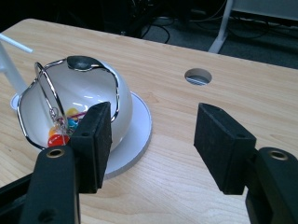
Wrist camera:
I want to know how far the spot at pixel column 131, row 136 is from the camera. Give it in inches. 11.1 in.
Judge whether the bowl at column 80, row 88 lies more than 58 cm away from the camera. No.
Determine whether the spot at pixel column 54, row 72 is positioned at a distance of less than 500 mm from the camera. Yes.
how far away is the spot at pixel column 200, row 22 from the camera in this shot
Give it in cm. 183.3 cm.
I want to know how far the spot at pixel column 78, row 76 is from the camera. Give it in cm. 26.8 cm.
